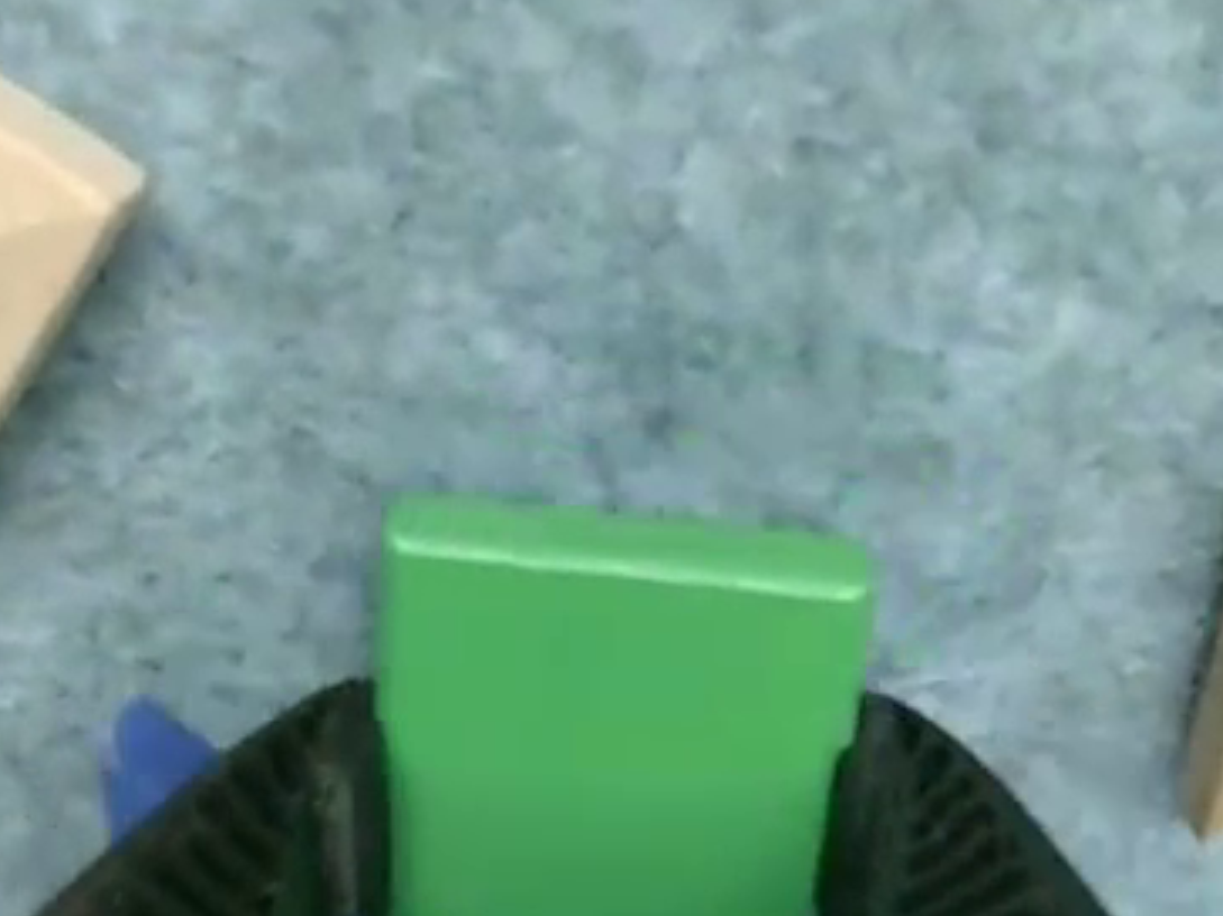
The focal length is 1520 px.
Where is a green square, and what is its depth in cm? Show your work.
Position in the image: (614, 695)
Edge pixels: (383, 712), (836, 757)
Size in the image = √((836 - 383)² + (757 - 712)²) = 455 px
Actual size ≈ 3.3 cm
Depth = focal length · actual size / size in the image = 1520 · 3.3 / 455 = 11.0 cm
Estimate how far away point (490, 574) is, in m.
0.106
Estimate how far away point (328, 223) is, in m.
0.104
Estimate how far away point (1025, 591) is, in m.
0.115
